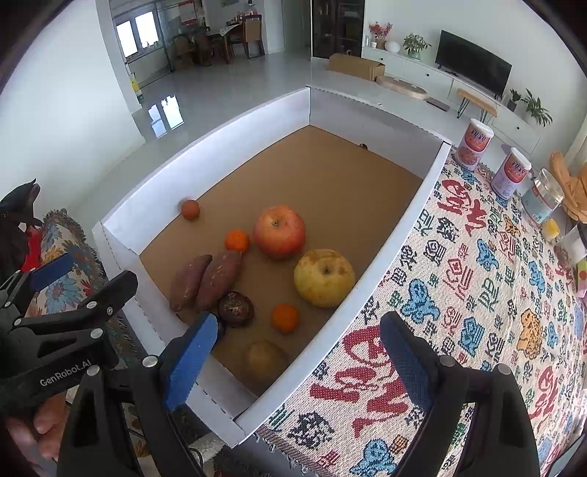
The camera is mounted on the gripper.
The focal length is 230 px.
1. For this photo, is the brownish fruit at (265, 358) or the patterned woven cloth at (477, 294) closer to the camera?
The brownish fruit.
2. Tell me the width of the red apple at (280, 231) in the real world.
About 63 mm.
3. From the camera, how far is the red apple at (280, 231)?
About 247 mm.
4. Please estimate how far the yellow apple at (324, 278) lies from the patterned woven cloth at (477, 294).
About 255 mm.
5. Would you say the small reddish orange fruit at (190, 210) or the white-walled box at (385, 257) is farther from the camera?
The small reddish orange fruit.
